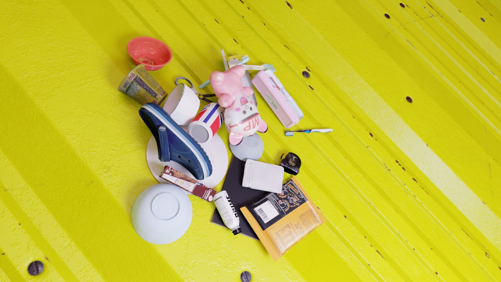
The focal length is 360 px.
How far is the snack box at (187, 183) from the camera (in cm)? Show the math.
Edges: (162, 170), (213, 197)
Real size across the line of sight: about 14.7 cm
Apparent size = sqrt((213 - 162)^2 + (197 - 170)^2) = 58 px
Distance = focal length * real size / apparent size = 360 * 14.7 / 58 = 91.2 cm
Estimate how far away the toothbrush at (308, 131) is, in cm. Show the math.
Edges: (284, 134), (333, 130)
Real size across the line of sight: about 16.0 cm
Apparent size = sqrt((333 - 284)^2 + (134 - 130)^2) = 49 px
Distance = focal length * real size / apparent size = 360 * 16.0 / 49 = 117.6 cm
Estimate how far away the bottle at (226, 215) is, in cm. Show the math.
Edges: (217, 192), (237, 233)
Real size across the line of sight: about 11.9 cm
Apparent size = sqrt((237 - 217)^2 + (233 - 192)^2) = 46 px
Distance = focal length * real size / apparent size = 360 * 11.9 / 46 = 93.1 cm
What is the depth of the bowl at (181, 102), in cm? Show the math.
Edges: (170, 92), (194, 116)
Real size across the line of sight: about 9.5 cm
Apparent size = sqrt((194 - 170)^2 + (116 - 92)^2) = 34 px
Distance = focal length * real size / apparent size = 360 * 9.5 / 34 = 100.6 cm
